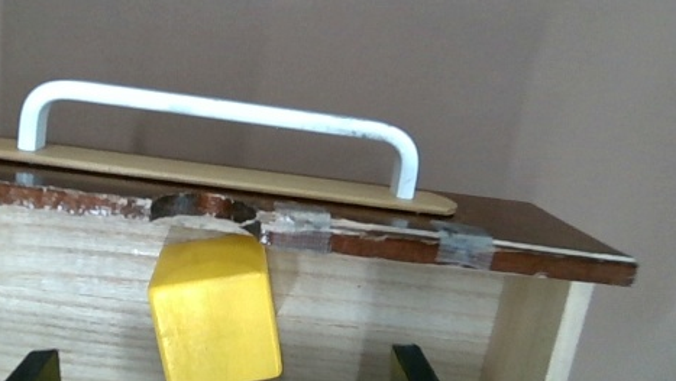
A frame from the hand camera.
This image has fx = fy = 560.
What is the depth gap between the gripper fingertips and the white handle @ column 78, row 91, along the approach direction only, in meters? 0.07 m
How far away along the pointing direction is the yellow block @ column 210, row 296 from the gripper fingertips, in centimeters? 6 cm
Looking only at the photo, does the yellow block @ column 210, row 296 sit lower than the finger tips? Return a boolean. false
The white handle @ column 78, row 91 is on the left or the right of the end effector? left
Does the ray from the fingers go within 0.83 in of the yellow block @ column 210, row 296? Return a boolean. true
